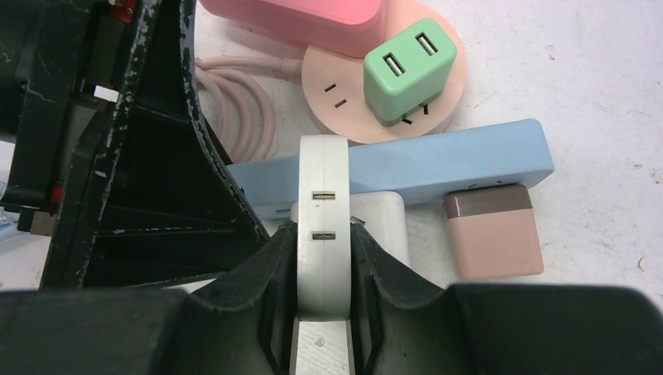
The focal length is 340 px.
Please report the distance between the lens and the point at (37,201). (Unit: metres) 0.110 m
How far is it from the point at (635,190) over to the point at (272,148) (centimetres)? 22.9 cm
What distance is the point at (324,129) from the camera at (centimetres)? 21.7 cm
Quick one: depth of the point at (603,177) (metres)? 0.206 m
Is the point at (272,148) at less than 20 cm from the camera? No
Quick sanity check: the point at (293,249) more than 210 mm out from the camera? No
